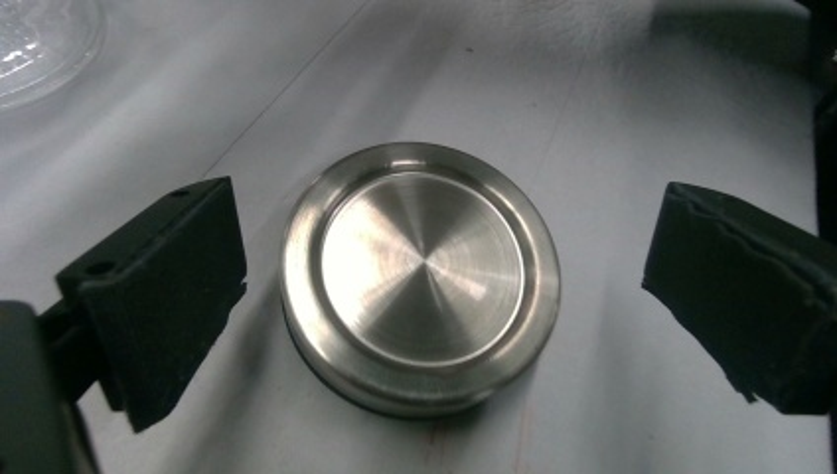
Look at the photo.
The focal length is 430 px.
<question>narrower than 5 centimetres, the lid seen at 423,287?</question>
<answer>No.</answer>
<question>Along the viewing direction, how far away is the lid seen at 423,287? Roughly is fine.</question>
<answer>11 centimetres.</answer>
